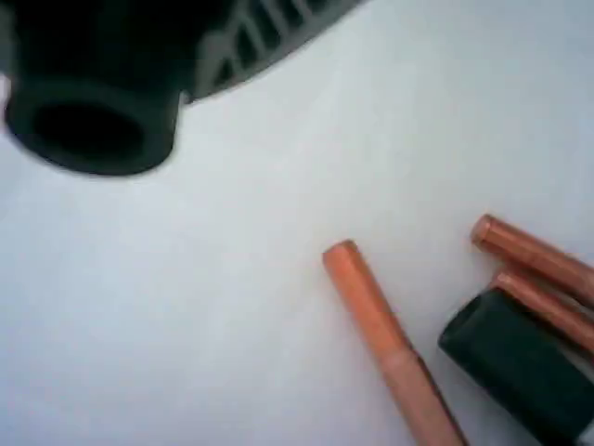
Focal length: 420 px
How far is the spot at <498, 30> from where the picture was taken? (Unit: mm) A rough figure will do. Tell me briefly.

213mm or so.

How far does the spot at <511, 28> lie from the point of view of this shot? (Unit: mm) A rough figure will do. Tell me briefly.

Roughly 213mm.

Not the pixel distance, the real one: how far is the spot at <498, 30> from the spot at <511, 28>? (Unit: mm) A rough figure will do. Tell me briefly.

My estimate is 7mm.

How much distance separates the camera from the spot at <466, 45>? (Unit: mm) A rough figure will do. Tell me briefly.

About 215mm from the camera.

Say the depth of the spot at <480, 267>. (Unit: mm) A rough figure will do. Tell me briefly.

Looks like 232mm.

